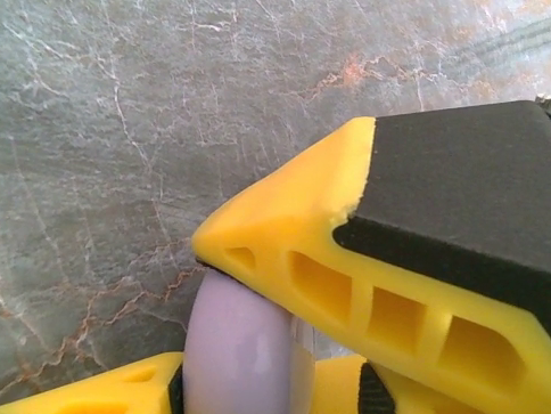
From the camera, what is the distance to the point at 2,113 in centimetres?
8.7

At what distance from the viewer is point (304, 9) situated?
0.165 metres

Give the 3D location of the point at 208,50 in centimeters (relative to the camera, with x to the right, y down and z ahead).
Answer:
(-1.9, -4.5, 12.8)

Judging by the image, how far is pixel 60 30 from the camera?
0.320 feet

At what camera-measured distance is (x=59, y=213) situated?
0.303ft

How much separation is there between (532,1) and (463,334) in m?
0.517

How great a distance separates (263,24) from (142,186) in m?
0.073

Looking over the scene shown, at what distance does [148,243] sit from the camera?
0.107 meters

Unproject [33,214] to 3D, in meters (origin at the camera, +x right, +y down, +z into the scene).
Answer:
(-0.048, 0.002, 0.089)

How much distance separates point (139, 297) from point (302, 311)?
4.7 centimetres

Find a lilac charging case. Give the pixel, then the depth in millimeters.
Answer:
[245,390], 73 millimeters

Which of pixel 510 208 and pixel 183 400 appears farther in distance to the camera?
pixel 183 400

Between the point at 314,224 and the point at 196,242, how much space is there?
0.097 feet

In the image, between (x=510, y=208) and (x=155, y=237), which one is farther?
(x=155, y=237)

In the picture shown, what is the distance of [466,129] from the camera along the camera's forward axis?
76 mm

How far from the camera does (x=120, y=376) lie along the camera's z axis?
0.078m

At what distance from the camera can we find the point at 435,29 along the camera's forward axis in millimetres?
256

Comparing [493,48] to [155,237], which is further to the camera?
[493,48]
